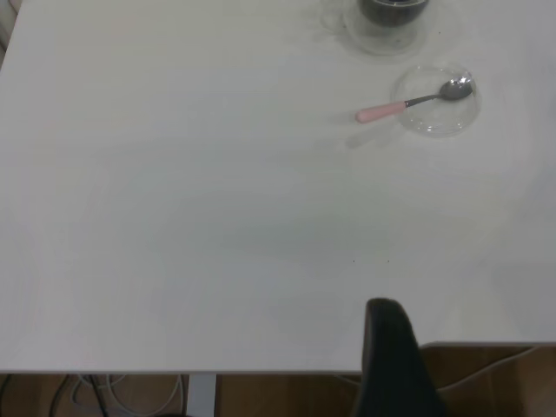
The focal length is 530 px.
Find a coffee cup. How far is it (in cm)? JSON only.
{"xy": [392, 14], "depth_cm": 52.8}
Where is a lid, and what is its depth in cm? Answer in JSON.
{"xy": [434, 104], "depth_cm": 55.6}
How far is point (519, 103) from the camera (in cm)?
55.5
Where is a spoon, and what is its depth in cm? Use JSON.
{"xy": [412, 102], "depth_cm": 55.5}
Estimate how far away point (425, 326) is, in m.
0.459
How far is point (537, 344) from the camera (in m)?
0.454
